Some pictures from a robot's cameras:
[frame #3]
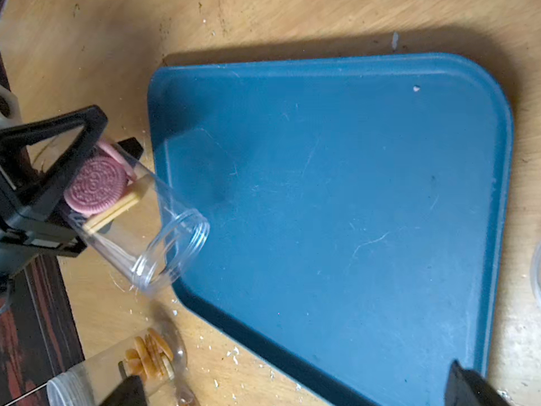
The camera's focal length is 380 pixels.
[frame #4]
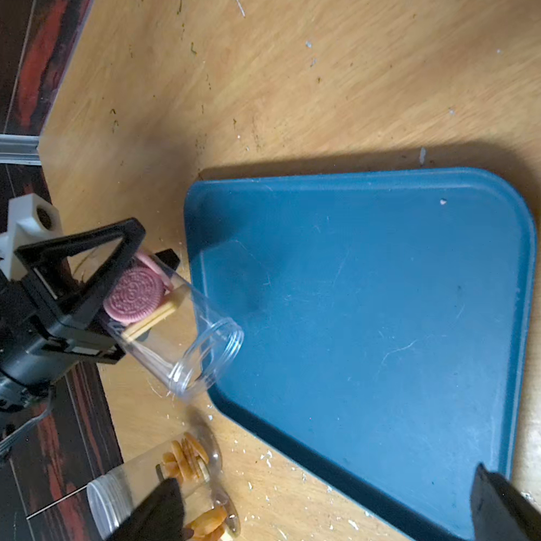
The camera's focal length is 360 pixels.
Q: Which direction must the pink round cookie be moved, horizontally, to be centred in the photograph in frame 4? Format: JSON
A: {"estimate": "right"}
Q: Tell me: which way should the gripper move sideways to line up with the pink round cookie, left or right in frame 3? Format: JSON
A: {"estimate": "left"}
